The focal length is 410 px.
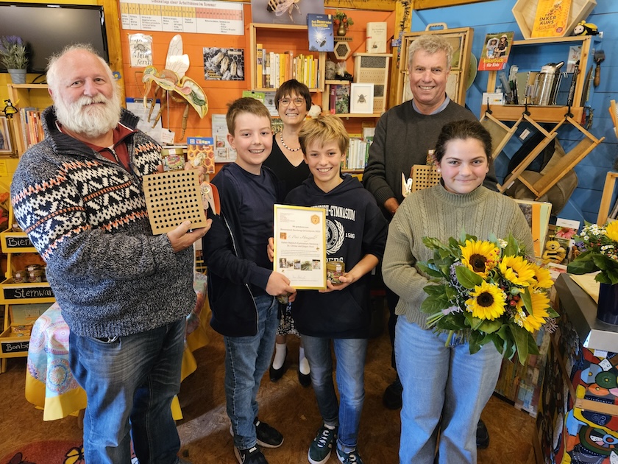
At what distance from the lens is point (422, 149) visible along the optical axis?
1982 mm

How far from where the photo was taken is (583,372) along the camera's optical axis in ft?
4.91

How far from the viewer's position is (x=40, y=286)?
2623 millimetres

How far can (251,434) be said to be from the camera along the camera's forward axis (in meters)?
1.85

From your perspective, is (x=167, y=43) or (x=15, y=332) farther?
(x=167, y=43)

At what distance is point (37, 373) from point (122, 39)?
8.55ft

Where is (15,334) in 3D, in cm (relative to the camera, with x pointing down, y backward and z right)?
(65, -265, -188)

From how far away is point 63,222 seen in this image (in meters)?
1.19

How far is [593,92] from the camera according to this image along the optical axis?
8.98 feet

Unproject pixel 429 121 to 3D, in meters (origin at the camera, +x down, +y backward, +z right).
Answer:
(-0.53, -1.99, 0.58)

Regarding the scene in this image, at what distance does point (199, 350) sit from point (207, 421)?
73 cm

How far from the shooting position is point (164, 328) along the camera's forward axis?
1.53 m

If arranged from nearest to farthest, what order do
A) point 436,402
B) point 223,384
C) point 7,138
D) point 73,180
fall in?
point 73,180
point 436,402
point 223,384
point 7,138

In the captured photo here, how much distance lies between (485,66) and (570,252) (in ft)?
4.70

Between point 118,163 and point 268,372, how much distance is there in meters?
1.74

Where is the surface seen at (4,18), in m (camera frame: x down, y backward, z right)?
(-1.48, -2.88, -2.12)

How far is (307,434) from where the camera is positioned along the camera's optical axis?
83.5 inches

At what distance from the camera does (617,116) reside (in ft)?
7.86

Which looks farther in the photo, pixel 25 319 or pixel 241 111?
pixel 25 319

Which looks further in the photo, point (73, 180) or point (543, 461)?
point (543, 461)

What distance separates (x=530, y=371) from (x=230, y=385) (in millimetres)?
1636

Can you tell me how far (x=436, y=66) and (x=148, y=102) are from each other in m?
2.52

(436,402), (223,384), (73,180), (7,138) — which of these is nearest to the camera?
(73,180)
